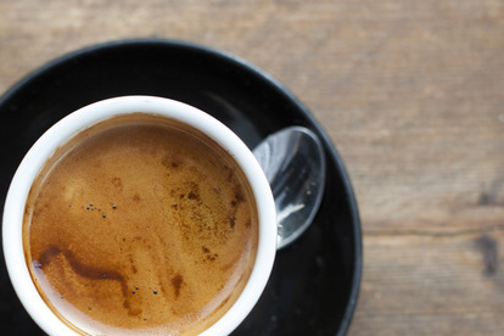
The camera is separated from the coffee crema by 261 millimeters.
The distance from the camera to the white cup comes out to 248 millimeters.
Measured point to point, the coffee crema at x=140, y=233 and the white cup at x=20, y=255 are 39 millimeters apart.
